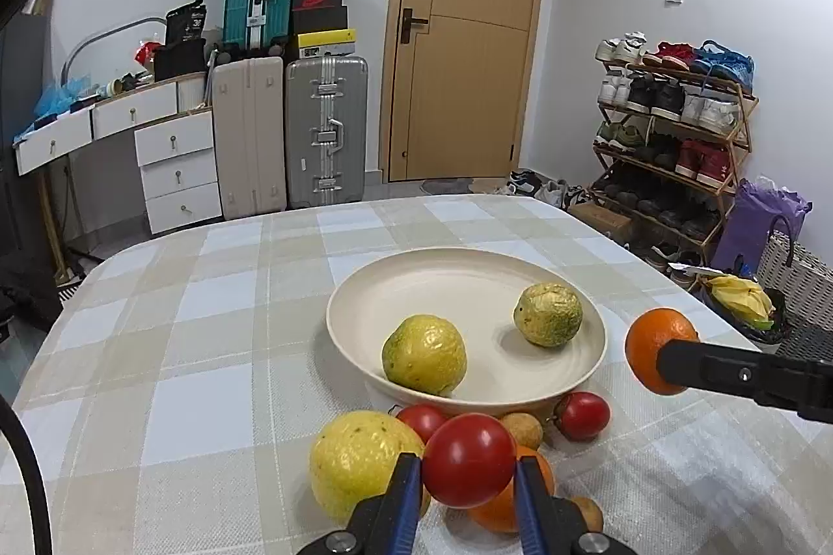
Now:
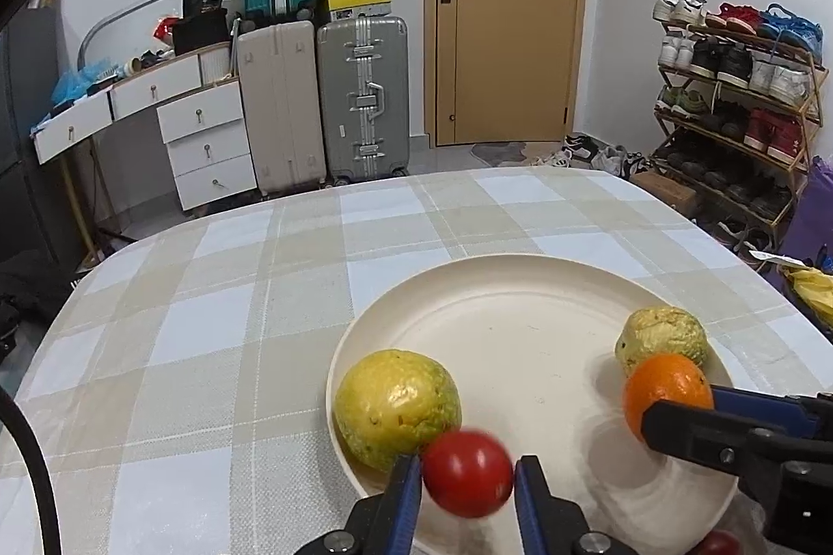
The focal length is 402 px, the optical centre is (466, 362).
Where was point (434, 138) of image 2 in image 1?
[387, 174]
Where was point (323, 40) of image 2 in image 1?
[291, 76]
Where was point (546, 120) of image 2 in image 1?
[493, 157]
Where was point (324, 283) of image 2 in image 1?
[312, 270]
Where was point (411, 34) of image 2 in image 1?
[371, 74]
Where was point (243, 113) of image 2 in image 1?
[213, 142]
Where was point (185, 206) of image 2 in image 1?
[154, 230]
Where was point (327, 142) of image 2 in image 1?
[289, 174]
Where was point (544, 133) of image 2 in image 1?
[491, 169]
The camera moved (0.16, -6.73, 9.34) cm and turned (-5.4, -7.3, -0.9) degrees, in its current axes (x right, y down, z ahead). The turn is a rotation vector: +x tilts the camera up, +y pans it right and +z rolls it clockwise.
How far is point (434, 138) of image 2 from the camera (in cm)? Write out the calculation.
Match in image 1: (387, 174)
Lens distortion: too large to triangulate
Estimated depth ≈ 196.3 cm
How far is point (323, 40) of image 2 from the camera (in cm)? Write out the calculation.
Match in image 1: (291, 76)
Lens distortion: too large to triangulate
Estimated depth ≈ 103.3 cm
